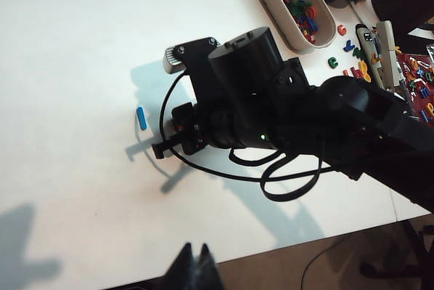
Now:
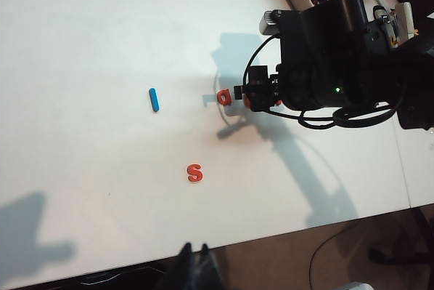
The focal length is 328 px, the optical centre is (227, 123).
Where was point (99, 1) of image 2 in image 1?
[86, 23]
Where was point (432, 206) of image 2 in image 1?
[420, 218]
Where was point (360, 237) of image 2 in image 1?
[351, 251]
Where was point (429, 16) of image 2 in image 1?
[410, 33]
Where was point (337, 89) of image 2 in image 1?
moved
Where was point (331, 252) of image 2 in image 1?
[322, 267]
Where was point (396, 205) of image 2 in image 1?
[383, 218]
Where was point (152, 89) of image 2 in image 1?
[139, 108]
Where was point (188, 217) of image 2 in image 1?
[175, 236]
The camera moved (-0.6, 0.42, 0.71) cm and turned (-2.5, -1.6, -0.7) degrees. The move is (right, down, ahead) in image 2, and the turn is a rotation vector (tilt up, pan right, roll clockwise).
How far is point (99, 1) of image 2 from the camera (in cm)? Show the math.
Match in image 1: (86, 23)
Lens distortion: small
Corrected for the turn = (86, 23) rotated by (2.5, 1.6, 0.7) degrees = (96, 7)
Parallax in y = 7 - 1 = 6 px, too small to triangulate
Depth ≈ 43.7 cm
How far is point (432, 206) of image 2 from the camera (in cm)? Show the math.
Match in image 1: (420, 218)
Lens distortion: small
Corrected for the turn = (420, 218) rotated by (2.5, 1.6, 0.7) degrees = (429, 207)
Parallax in x = 429 - 432 = -3 px, too small to triangulate
Depth ≈ 177.6 cm
